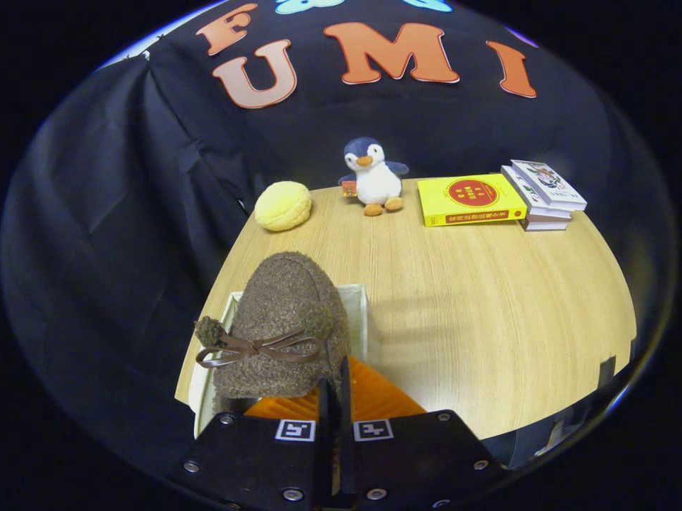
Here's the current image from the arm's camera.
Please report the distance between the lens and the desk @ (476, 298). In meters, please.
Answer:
0.377 m
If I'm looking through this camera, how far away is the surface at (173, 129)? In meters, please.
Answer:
0.615 m
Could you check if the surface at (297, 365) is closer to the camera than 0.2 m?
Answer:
yes
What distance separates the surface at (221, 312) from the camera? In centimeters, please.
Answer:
48.9 cm
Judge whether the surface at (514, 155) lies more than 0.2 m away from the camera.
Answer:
yes
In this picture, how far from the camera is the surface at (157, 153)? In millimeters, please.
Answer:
619 mm
